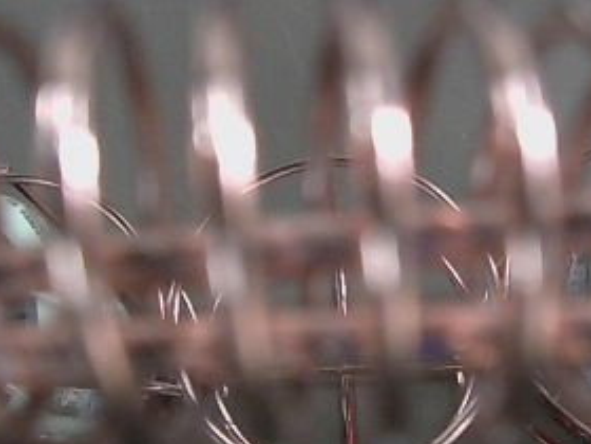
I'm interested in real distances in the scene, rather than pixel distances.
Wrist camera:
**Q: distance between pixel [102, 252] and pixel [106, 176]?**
24 cm

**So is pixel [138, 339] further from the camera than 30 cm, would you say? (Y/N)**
N

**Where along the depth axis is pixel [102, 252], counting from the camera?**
16 cm

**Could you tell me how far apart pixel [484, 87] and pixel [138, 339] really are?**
27 cm

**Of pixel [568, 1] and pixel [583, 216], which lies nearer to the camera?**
pixel [583, 216]

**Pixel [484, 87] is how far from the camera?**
39 cm

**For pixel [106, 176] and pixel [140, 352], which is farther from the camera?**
pixel [106, 176]

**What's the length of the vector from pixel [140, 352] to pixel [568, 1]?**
30 cm

